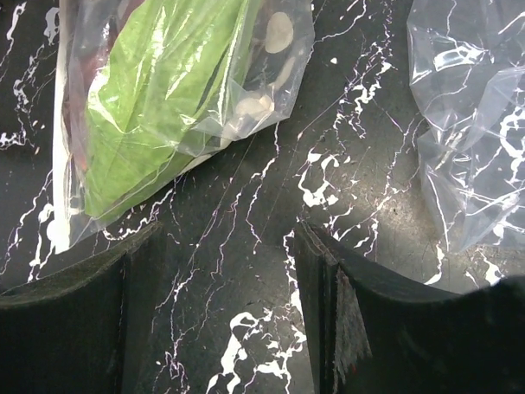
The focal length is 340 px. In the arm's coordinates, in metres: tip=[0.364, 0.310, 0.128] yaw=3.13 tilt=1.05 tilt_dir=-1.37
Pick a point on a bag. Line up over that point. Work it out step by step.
Bag: pixel (177, 67)
Going straight down, the gripper lands at: (284, 231)
Error right in the image ≈ -0.042 m
Error up in the image ≈ 0.092 m
Image right, in the arm's axes = (cos(yaw), sin(yaw)) = (cos(3.13), sin(3.13)) = (-1.000, 0.012)
Image up, in the arm's axes = (-sin(yaw), cos(yaw)) = (-0.012, -1.000)
Move = error right × image right + error up × image up = -0.042 × (-1.000, 0.012) + 0.092 × (-0.012, -1.000) = (0.041, -0.093) m
Goal = tip + move = (0.364, 0.310) + (0.041, -0.093) = (0.405, 0.217) m
Distance to move = √(0.041² + (-0.093)²) = 0.102 m
Lined up before the move (within 0.02 m)? 0.102 ≥ 0.02, so no
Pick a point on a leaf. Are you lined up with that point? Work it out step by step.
Leaf: pixel (177, 45)
Going straight down, the gripper lands at: (284, 231)
Error right in the image ≈ -0.041 m
Error up in the image ≈ 0.104 m
Image right, in the arm's axes = (cos(yaw), sin(yaw)) = (cos(3.13), sin(3.13)) = (-1.000, 0.012)
Image up, in the arm's axes = (-sin(yaw), cos(yaw)) = (-0.012, -1.000)
Move = error right × image right + error up × image up = -0.041 × (-1.000, 0.012) + 0.104 × (-0.012, -1.000) = (0.040, -0.104) m
Goal = tip + move = (0.364, 0.310) + (0.040, -0.104) = (0.404, 0.206) m
Distance to move = √(0.040² + (-0.104)²) = 0.111 m
Lined up (within 0.02 m)? 0.111 ≥ 0.02, so no
